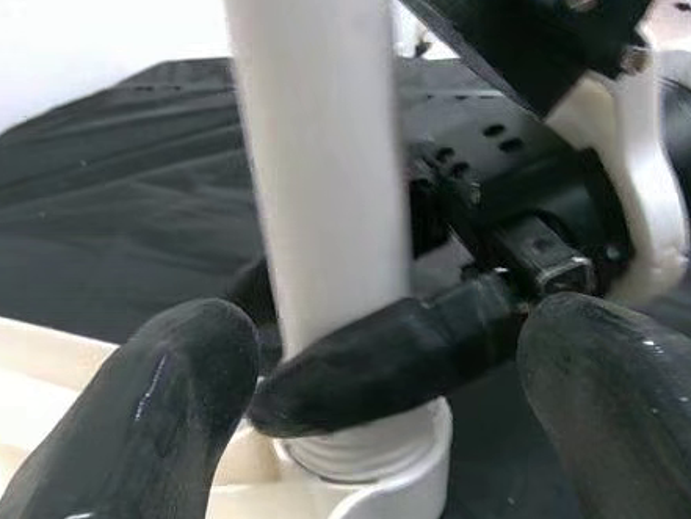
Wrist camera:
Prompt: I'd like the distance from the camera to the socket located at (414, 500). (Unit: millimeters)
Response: 186

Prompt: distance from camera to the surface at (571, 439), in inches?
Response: 3.4

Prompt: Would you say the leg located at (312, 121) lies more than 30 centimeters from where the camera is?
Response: No.

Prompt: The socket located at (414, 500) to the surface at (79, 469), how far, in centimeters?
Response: 14.4

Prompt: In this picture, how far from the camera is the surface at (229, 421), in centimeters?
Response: 9.3

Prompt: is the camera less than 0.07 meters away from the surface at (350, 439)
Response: No.

